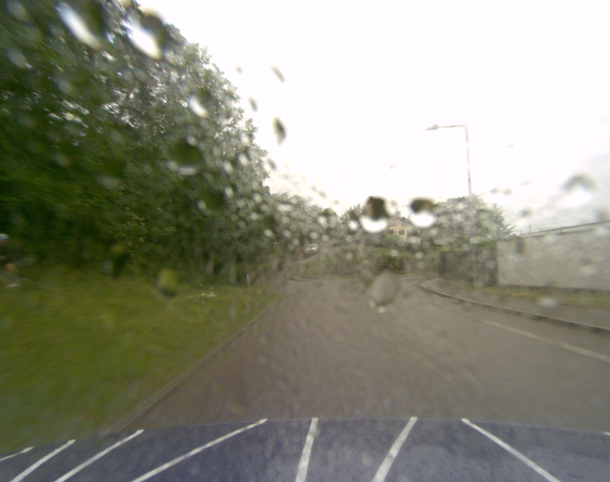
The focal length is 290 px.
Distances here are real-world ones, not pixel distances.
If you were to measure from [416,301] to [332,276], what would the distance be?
2542cm

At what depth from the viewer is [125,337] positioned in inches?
200

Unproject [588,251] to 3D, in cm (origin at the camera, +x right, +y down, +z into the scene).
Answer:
(965, 37, 957)

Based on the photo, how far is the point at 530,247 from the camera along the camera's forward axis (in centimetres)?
1199

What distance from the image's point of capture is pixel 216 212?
53.8ft

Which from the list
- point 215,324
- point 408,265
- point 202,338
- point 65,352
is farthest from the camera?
point 408,265

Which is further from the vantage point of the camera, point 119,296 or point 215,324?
point 215,324

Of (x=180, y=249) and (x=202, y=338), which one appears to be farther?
(x=180, y=249)

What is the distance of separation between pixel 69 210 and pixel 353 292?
1474cm

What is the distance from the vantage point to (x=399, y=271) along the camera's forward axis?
49749mm

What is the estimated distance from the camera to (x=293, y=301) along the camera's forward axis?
15259 mm

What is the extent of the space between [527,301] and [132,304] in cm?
1225

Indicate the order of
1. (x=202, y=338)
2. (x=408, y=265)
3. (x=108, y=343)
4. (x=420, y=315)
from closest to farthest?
(x=108, y=343), (x=202, y=338), (x=420, y=315), (x=408, y=265)

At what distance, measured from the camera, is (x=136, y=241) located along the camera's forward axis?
12.7 meters

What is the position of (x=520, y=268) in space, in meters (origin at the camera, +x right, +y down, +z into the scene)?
(9.62, 1.25, 12.56)

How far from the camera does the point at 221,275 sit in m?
18.9

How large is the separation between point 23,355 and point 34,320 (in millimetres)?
1442

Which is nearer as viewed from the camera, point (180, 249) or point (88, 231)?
point (88, 231)

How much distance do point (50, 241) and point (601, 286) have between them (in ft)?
60.1

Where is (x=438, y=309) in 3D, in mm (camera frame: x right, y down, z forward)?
(4773, 2451, 9983)

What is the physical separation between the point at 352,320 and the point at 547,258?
8612mm

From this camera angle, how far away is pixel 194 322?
7.09m

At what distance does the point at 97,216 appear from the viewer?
971 centimetres
